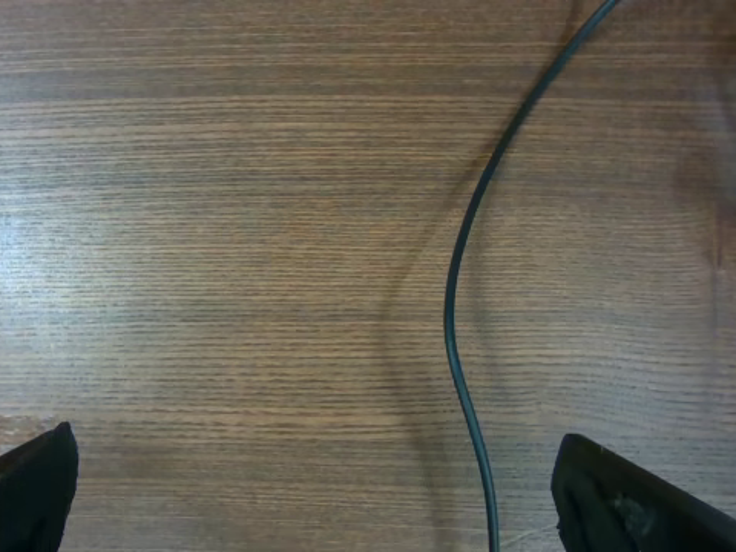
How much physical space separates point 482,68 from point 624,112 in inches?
2.64

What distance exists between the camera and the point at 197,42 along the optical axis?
0.715 ft

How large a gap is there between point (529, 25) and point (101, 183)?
8.11 inches

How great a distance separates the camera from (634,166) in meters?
0.234

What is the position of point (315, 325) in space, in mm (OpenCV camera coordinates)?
(-24, 22, 217)

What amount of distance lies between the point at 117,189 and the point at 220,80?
0.067m

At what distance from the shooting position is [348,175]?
222mm

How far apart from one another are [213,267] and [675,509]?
0.183m

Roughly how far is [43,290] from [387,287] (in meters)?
0.152

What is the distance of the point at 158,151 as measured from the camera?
214 mm

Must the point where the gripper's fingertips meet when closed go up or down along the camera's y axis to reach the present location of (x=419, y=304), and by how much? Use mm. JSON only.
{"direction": "up", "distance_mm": 22}

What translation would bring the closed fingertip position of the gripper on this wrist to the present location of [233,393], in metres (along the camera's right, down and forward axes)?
(-0.049, 0.017, 0.118)

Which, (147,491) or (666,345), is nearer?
(147,491)

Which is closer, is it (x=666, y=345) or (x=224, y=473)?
(x=224, y=473)

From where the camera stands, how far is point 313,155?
0.220 meters

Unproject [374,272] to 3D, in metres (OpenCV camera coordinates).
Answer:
(0.002, -0.002, 0.221)

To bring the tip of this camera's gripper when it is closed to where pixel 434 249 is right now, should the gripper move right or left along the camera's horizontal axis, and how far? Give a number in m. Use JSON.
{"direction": "right", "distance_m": 0.039}

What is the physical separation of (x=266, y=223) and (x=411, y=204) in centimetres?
6.5

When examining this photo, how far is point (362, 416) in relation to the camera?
0.217 m

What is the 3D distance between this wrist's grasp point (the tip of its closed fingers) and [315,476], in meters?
0.131

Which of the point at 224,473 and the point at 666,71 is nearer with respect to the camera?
the point at 224,473

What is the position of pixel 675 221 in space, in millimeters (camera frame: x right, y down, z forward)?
(135, -24, 235)

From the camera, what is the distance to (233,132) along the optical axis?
218 millimetres

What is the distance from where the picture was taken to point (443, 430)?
0.221m

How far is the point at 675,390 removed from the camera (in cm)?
23.1
